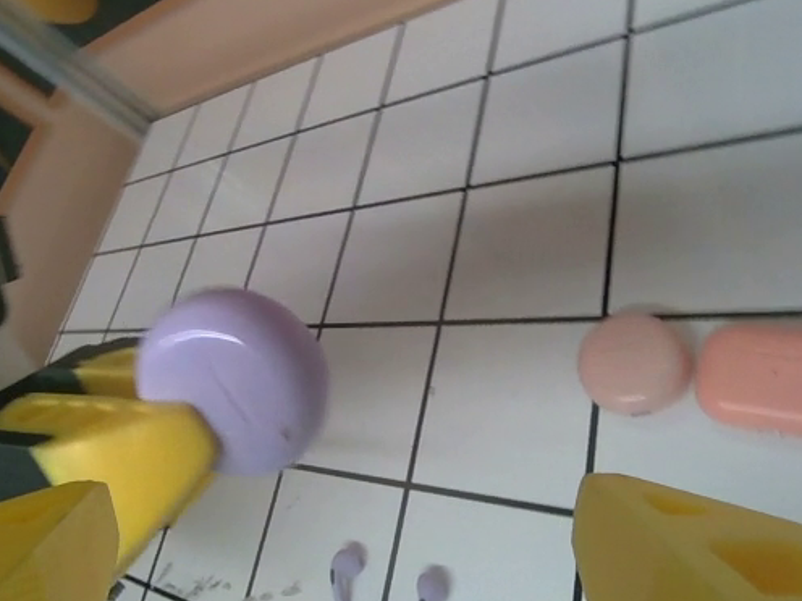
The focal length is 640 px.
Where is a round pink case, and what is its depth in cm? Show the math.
Position in the image: (634, 362)
Opposite edges: (636, 312), (636, 414)
Apparent span = 414 - 312 = 102 px
Actual span ~ 4.8 cm
Distance = focal length * actual span / apparent span = 640 * 4.8 / 102 = 30.1 cm
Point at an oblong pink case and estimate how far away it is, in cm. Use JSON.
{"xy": [775, 380], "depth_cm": 25.5}
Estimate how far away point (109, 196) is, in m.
0.827
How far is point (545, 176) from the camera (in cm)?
39.9
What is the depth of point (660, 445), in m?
0.290
